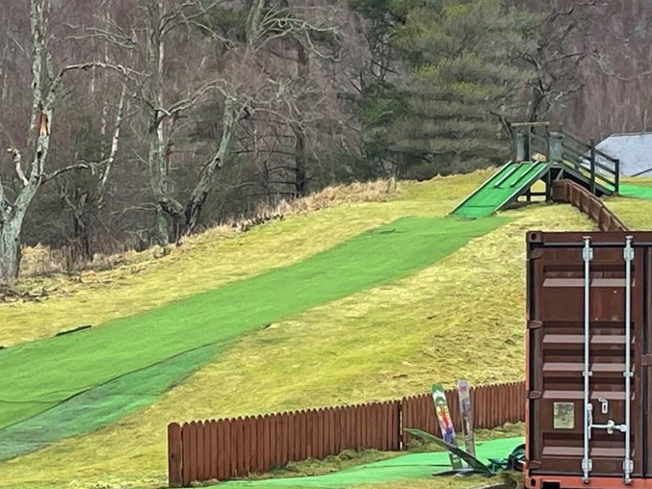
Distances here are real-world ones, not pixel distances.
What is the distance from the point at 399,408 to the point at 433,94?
43482mm

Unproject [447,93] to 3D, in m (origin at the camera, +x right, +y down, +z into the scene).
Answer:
(4.87, -6.04, 67.50)

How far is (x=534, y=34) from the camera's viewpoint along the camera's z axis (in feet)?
247

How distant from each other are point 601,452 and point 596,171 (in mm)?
42116

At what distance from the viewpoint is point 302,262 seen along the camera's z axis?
152 ft

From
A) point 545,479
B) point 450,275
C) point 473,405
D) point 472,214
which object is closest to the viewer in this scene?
point 545,479

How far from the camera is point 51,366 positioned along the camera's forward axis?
1392 inches

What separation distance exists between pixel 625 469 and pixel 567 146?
109ft

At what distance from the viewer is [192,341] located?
36380 mm

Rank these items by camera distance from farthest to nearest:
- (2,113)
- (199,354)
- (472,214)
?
1. (2,113)
2. (472,214)
3. (199,354)

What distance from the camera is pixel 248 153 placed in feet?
220

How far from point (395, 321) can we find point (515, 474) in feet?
51.8

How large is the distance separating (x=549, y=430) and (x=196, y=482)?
4.63m

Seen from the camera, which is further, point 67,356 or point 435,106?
point 435,106

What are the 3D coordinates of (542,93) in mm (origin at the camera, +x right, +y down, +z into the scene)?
(10245, -7115, 79461)

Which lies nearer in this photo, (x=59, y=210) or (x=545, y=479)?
(x=545, y=479)

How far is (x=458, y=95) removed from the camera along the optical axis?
220 feet

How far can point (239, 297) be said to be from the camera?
1653 inches

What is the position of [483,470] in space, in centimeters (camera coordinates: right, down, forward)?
(200, 286, 2107)

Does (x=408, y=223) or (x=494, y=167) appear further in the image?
(x=494, y=167)

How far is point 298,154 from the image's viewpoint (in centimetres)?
6711

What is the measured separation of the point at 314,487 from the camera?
19808 mm

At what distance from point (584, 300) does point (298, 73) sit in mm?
43380
